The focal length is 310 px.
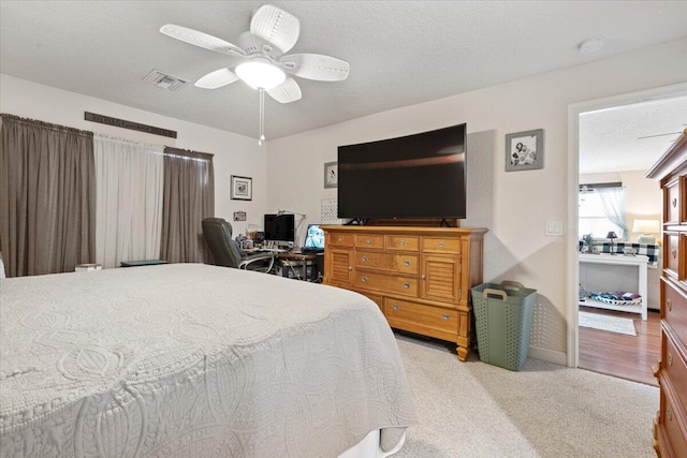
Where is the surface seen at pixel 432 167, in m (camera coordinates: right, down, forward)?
(0.85, -0.58, 2.97)

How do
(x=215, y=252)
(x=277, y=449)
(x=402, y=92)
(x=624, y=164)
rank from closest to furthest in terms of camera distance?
(x=277, y=449)
(x=402, y=92)
(x=215, y=252)
(x=624, y=164)

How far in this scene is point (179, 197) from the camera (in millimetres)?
3961

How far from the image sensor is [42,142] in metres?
2.96

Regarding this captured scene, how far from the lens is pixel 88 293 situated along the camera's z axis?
1.41 metres

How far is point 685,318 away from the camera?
1.01 m

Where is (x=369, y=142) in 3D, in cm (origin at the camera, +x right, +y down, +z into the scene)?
(30, -101, 359)

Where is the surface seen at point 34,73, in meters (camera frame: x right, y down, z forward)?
(-2.75, -1.39, 2.77)

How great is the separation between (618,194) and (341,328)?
743 centimetres

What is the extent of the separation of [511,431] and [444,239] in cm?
144

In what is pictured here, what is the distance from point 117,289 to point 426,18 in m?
2.34

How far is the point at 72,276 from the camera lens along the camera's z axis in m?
1.86

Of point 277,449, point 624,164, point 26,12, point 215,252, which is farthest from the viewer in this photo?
point 624,164

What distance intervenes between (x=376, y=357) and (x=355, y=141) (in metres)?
3.07

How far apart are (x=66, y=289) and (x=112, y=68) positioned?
2135 millimetres

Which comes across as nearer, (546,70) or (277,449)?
(277,449)

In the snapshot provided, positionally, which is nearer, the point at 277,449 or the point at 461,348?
the point at 277,449

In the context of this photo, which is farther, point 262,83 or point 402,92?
point 402,92

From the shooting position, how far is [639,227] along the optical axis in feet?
18.0

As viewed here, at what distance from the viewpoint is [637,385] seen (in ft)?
7.24

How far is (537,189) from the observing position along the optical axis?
2.70 metres

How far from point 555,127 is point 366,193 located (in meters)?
1.80

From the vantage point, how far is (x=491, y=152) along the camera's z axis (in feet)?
9.64
